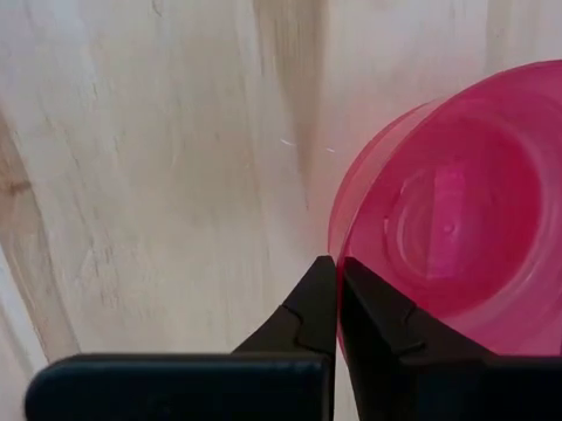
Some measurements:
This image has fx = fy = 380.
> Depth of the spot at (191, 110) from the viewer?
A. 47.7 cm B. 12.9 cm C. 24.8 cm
B
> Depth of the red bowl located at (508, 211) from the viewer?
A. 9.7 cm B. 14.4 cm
B
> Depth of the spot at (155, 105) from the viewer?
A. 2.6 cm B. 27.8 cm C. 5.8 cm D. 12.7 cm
D
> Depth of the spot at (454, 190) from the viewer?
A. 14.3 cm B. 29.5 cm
A
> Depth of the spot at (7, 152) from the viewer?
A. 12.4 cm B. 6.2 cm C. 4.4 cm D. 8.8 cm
A
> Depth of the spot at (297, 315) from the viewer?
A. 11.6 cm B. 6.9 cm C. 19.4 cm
B
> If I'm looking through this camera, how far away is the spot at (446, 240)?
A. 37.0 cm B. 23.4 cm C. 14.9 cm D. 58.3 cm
C
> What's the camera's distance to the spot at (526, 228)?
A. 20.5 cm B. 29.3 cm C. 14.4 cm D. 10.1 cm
C
